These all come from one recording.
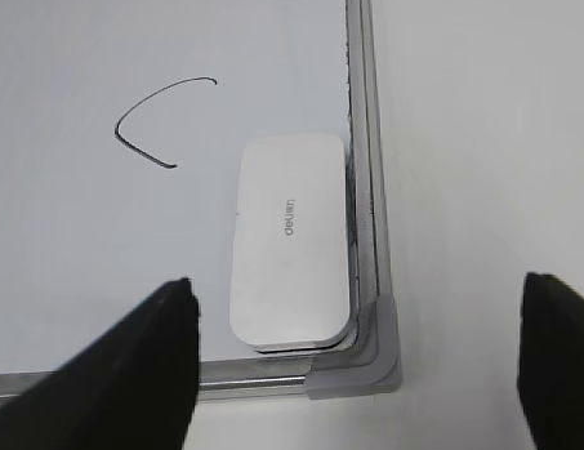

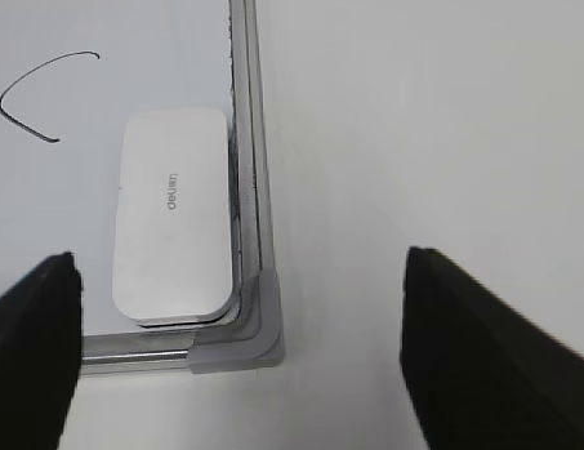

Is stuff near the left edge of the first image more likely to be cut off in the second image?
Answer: yes
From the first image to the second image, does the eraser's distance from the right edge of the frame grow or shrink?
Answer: grow
